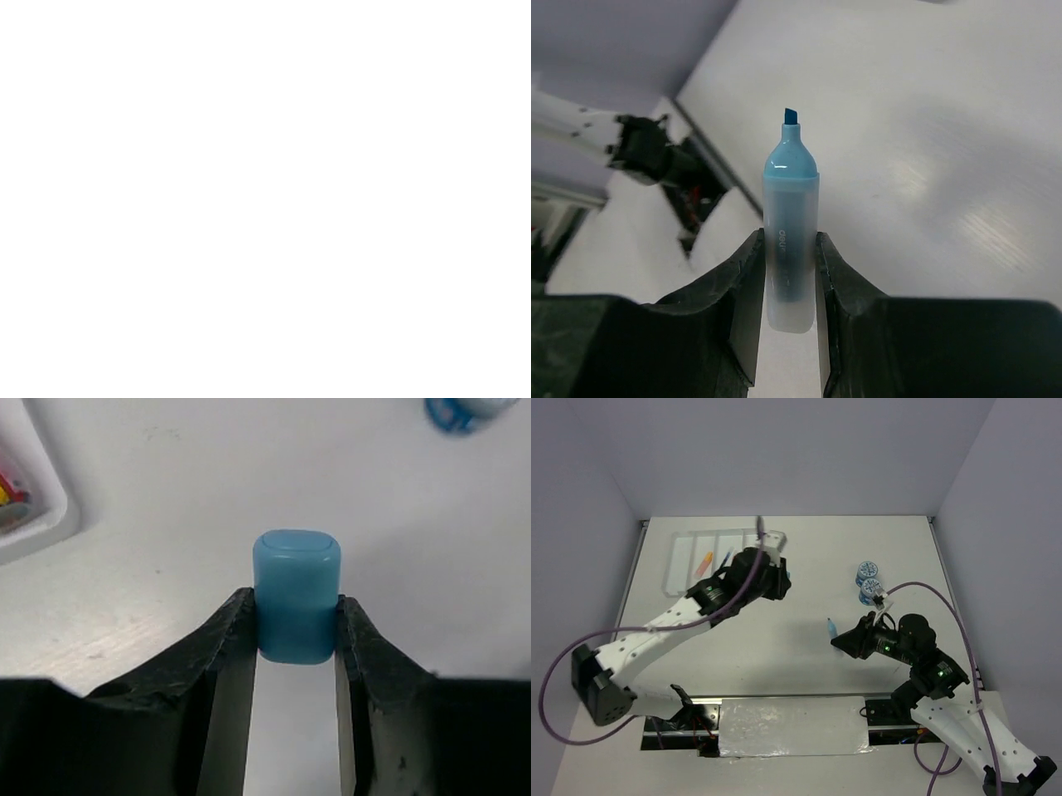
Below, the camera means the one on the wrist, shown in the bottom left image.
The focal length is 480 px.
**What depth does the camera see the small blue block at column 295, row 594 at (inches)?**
5.3 in.

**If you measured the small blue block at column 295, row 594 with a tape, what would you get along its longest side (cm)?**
4.0 cm.

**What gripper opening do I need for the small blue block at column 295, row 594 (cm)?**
2.4 cm.

